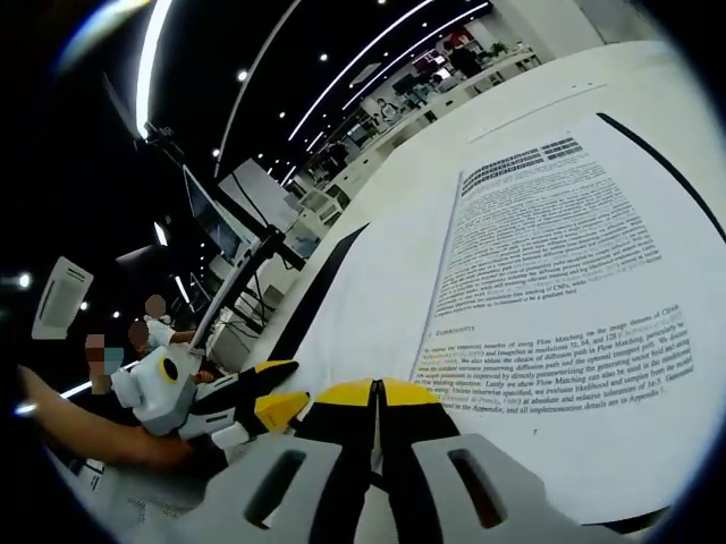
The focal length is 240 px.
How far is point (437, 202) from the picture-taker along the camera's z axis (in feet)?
0.802

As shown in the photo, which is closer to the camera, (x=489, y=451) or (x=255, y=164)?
(x=489, y=451)

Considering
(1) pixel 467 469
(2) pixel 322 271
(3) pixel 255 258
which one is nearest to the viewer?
(1) pixel 467 469

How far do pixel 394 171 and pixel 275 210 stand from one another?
4.321m

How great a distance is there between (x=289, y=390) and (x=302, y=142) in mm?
6254

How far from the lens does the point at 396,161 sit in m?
0.699

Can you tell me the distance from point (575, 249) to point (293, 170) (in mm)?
6250

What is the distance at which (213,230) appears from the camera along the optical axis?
538 millimetres

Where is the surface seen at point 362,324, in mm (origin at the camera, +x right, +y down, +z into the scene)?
(-8, 38, 194)

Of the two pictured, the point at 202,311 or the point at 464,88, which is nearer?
the point at 202,311

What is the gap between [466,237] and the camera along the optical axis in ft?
0.533

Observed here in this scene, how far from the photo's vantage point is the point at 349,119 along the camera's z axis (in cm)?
494.7

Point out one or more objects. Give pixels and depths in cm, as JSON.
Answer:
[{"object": "printed page", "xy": [567, 261], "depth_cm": 8.6}]

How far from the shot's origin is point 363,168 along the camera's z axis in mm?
2488

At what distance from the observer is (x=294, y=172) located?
5.369 meters

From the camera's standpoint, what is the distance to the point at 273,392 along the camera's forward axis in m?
0.230

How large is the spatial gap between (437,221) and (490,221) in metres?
0.067

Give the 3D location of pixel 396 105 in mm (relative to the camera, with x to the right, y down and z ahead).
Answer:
(590, -4220, 4750)
